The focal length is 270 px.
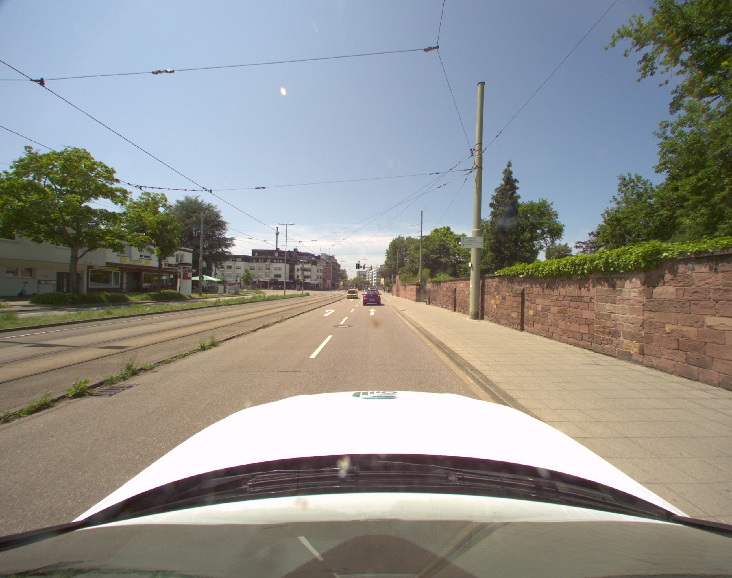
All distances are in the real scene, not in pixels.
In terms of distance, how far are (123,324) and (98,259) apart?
26.6 m

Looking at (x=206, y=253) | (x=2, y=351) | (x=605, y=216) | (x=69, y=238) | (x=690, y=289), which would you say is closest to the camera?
(x=690, y=289)

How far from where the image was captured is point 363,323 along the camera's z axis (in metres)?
11.8

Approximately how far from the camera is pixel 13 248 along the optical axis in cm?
2174

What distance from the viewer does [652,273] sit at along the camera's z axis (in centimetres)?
481

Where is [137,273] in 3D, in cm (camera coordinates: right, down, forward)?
(-3066, -182, 3602)

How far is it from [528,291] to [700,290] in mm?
4503

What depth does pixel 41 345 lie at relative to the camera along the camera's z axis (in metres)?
6.65

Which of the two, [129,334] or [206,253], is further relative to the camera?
[206,253]

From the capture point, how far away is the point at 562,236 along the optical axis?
4340cm

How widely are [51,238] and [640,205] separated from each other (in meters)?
35.8

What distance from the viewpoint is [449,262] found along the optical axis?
48.0 meters

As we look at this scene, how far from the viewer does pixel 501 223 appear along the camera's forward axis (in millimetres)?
23003

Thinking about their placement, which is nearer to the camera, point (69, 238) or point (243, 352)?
point (243, 352)

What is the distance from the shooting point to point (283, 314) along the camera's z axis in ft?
51.0

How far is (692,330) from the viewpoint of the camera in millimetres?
4179

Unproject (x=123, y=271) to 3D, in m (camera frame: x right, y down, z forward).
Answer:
(-31.29, -1.95, 34.59)

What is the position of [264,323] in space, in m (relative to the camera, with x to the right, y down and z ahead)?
(-4.36, 1.44, 11.23)

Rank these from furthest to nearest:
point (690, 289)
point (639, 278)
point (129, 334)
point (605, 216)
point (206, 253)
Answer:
point (206, 253) → point (605, 216) → point (129, 334) → point (639, 278) → point (690, 289)

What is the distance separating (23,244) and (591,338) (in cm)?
3733

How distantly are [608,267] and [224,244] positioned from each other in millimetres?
62244

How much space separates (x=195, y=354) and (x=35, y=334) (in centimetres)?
618

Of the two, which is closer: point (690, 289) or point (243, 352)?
point (690, 289)
